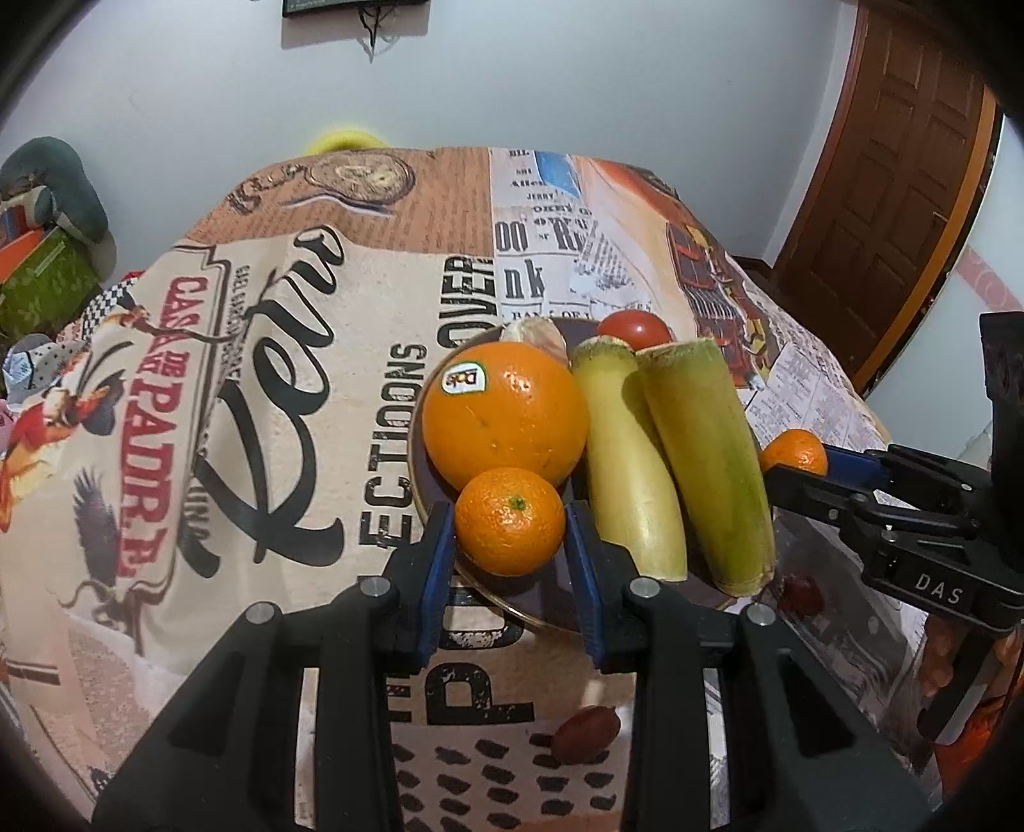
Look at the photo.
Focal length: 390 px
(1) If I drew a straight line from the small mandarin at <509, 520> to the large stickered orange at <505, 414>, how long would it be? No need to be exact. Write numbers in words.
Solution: forty-six millimetres
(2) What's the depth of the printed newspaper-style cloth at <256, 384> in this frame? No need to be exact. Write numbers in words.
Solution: one hundred eighty-six millimetres
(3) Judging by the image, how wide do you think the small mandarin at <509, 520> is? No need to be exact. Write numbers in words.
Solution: thirty-one millimetres
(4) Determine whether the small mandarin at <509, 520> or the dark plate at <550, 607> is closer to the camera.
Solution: the small mandarin
